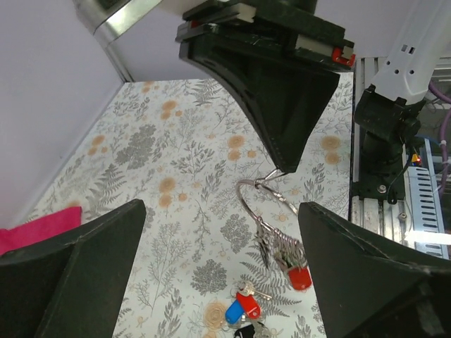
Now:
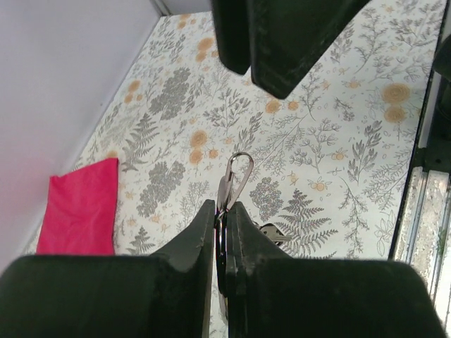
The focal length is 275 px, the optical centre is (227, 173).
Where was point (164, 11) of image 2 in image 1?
[128, 78]
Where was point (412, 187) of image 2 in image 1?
[354, 212]
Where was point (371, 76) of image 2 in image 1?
hidden
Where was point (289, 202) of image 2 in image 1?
[257, 233]
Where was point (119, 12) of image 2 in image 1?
[87, 75]
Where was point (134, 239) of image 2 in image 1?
hidden
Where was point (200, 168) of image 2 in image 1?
[170, 211]
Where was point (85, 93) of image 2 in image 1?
[46, 145]
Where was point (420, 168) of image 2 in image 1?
[357, 197]
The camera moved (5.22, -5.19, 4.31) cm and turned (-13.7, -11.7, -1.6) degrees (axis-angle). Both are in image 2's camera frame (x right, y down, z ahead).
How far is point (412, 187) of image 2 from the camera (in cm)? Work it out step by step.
Match in image 1: (354, 212)
Lens distortion: small
Without the rotation = (354, 212) rotated by (13.7, 11.7, 1.6) degrees = (429, 151)
Shift in y = 151 − 187 = -36 px
Pixels from centre = 151 − 173 = -22 px
Depth = (focal length × move down − pixels from centre × move ahead) ÷ shift = (275 × (-5.19) − (-22) × 4.31) ÷ (-36) = (-1427.25 − (-94.82)) ÷ (-36) = -1332.43 ÷ (-36) = 37.0 cm
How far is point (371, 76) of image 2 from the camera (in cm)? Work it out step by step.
Match in image 1: hidden, so can't triangulate
Estimated depth ≈ 46.4 cm
